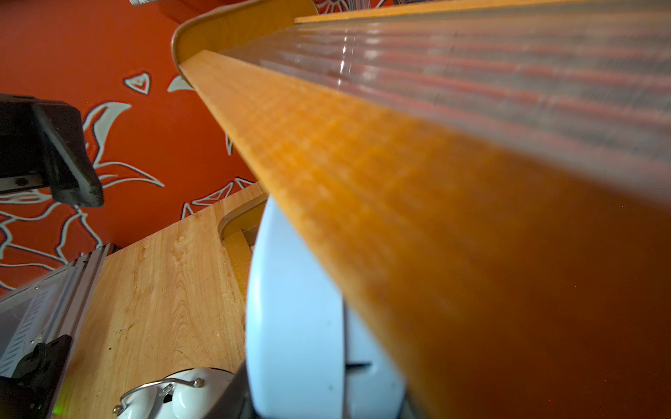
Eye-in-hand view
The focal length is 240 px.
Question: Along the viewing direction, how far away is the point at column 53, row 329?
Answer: 40.5 centimeters

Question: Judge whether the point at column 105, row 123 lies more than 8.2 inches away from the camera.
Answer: yes

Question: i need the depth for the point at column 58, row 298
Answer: 45.8 centimeters

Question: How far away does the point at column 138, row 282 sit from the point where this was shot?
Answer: 43.9 centimeters

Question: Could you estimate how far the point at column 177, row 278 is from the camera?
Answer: 42.5 centimeters

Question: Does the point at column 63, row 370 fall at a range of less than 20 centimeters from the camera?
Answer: no

